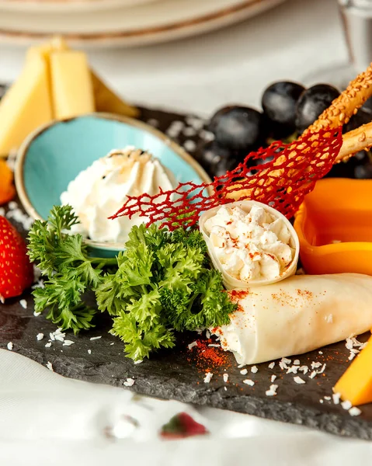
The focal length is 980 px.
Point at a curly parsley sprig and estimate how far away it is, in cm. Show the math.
Location: (128, 283)
Endpoints: (30, 259), (234, 305)
Apparent size = √((234 − 30)² + (305 − 259)²) = 209 px
Real size ≈ 7.6 cm
Depth = focal length × real size ÷ apparent size = 980 × 7.6 ÷ 209 = 35.6 cm
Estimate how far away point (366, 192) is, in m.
0.39
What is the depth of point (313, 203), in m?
0.40
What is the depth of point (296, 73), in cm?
60.2
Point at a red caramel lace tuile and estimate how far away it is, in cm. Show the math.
Location: (247, 182)
Endpoints: (110, 217), (338, 151)
Apparent size = √((338 − 110)² + (217 − 151)²) = 237 px
Real size ≈ 9.2 cm
Depth = focal length × real size ÷ apparent size = 980 × 9.2 ÷ 237 = 38.0 cm
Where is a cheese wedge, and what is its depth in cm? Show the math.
Location: (100, 88)
Endpoints: (52, 38), (132, 117)
Apparent size = √((132 − 52)² + (117 − 38)²) = 112 px
Real size ≈ 5.9 cm
Depth = focal length × real size ÷ apparent size = 980 × 5.9 ÷ 112 = 51.6 cm
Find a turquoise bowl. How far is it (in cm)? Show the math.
Location: (80, 152)
Endpoints: (15, 174), (181, 147)
Apparent size = √((181 − 15)² + (174 − 147)²) = 168 px
Real size ≈ 7.8 cm
Depth = focal length × real size ÷ apparent size = 980 × 7.8 ÷ 168 = 45.5 cm
